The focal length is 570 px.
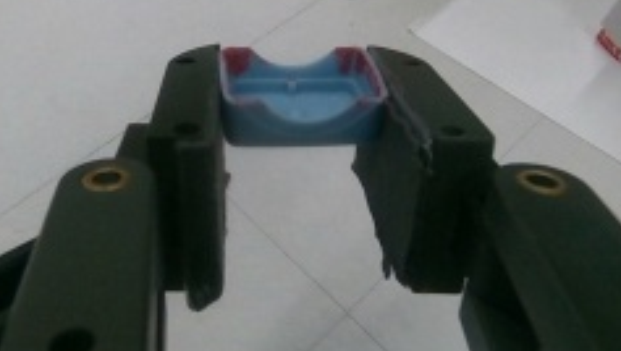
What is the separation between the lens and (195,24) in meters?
0.210

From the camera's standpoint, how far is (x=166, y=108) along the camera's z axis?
0.088 meters

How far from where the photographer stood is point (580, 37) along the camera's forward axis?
0.705 ft

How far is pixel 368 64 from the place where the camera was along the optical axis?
0.109 meters

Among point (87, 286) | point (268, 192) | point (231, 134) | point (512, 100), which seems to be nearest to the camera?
point (87, 286)

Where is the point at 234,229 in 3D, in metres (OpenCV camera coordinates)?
(-0.023, 0.016, 0.165)

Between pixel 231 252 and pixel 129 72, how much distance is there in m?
0.080

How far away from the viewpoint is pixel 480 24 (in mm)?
216

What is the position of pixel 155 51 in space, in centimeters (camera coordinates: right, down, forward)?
(-5.7, -4.6, 20.2)

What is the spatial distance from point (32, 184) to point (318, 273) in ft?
0.301

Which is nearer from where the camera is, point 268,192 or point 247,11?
point 268,192

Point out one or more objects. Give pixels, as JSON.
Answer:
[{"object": "blue cap", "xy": [300, 98]}]

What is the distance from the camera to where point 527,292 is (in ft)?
0.235

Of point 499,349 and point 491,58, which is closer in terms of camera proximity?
point 499,349

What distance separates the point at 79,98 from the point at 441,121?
14.1cm

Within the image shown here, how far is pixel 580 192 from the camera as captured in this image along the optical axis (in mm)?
82

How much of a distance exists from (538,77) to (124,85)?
144 mm

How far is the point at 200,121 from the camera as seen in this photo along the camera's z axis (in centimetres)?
8.4
